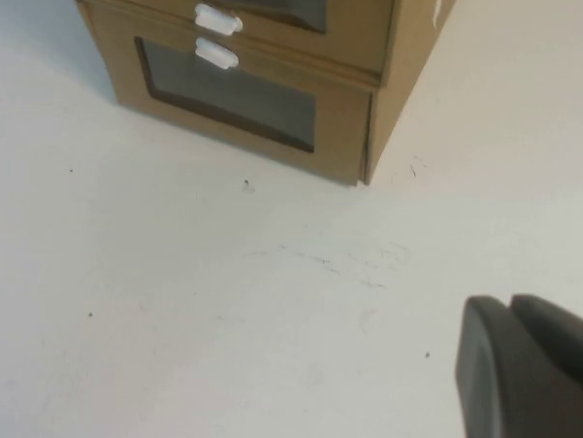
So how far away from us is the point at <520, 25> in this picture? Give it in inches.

approx. 26.4 in

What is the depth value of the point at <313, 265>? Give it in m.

approx. 0.547 m

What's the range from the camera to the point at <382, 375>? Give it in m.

approx. 0.495 m

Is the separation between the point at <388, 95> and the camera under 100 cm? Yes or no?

yes

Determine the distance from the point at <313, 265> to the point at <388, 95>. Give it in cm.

approx. 16.7 cm

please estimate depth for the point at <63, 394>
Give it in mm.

approx. 503 mm

